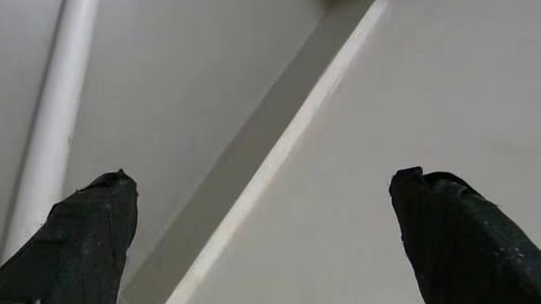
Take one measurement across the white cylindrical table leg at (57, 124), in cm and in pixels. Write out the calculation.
True size ≈ 3.4 cm
Opposite edges: (34, 119), (73, 129)
Apparent size = √((73 − 34)² + (129 − 119)²) = 40 px
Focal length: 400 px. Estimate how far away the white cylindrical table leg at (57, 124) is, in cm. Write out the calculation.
Depth = focal length × true size / apparent size = 400 × 3.4 / 40 = 34.0 cm
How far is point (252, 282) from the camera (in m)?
0.397
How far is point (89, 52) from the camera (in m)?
0.371
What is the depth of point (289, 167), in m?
0.469
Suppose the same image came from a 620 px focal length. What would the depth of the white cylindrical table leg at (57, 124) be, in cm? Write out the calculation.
Depth = focal length × true size / apparent size = 620 × 3.4 / 40 = 52.7 cm
